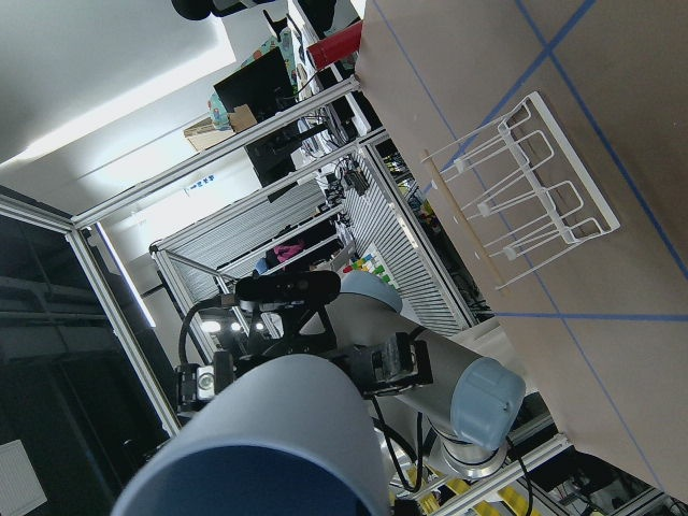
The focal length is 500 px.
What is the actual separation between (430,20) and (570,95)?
13.46 inches

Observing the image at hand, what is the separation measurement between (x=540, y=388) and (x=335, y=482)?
129.4 centimetres

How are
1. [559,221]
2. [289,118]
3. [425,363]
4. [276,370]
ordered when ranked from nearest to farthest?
[276,370] < [425,363] < [559,221] < [289,118]

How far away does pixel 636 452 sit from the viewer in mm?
1006

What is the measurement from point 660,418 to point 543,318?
0.964 feet

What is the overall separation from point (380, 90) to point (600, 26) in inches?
31.94

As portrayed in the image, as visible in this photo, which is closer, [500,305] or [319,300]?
[319,300]

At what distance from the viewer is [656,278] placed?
0.68m

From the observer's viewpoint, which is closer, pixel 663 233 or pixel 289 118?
pixel 663 233

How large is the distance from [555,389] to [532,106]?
0.80m

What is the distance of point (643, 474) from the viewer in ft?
3.39

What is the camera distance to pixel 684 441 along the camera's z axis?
0.82 m

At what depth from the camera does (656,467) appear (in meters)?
0.97

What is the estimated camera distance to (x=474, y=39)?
0.78 metres

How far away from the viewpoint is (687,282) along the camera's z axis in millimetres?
624

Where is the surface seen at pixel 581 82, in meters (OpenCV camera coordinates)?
(0.295, -0.217, 0.616)

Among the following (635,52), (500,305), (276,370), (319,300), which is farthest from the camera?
(500,305)

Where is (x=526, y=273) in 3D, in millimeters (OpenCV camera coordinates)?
(378, 36, 1031)

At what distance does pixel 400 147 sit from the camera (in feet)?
4.62

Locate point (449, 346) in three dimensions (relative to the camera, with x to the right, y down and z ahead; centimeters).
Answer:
(14.5, 12.4, 68.2)

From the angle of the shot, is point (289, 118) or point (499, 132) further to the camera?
point (289, 118)

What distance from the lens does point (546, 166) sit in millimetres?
779

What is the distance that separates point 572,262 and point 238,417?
2.716 ft
